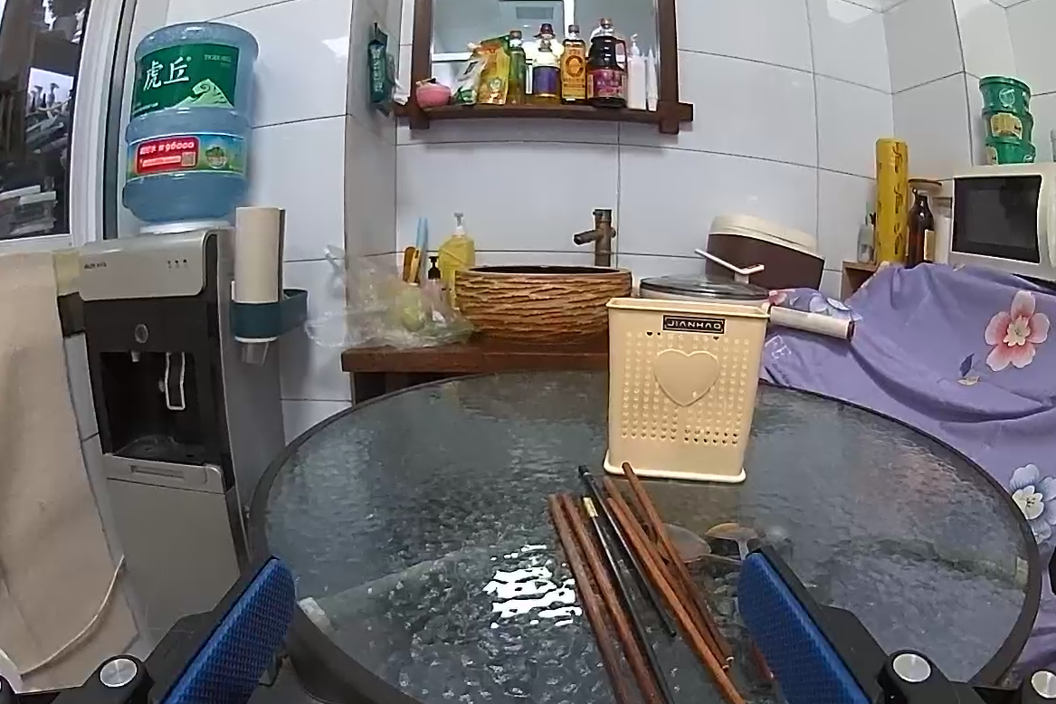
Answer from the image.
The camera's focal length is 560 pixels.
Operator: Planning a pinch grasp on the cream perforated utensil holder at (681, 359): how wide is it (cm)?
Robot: 13 centimetres
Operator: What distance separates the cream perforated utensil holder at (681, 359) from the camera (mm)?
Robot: 459 millimetres
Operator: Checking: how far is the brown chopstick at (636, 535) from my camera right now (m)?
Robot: 0.39 metres
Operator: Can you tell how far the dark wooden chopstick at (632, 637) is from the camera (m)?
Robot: 0.28 metres
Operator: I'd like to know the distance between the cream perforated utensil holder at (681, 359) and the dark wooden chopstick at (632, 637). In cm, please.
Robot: 25 centimetres
